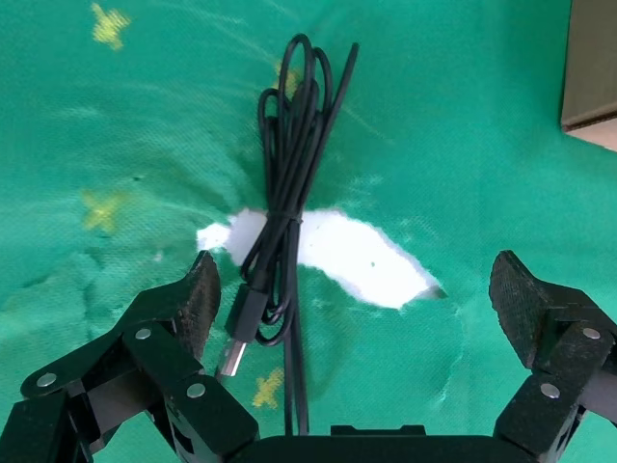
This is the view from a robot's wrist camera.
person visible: 0
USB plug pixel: <237, 353>
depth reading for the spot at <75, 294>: 15.8 cm
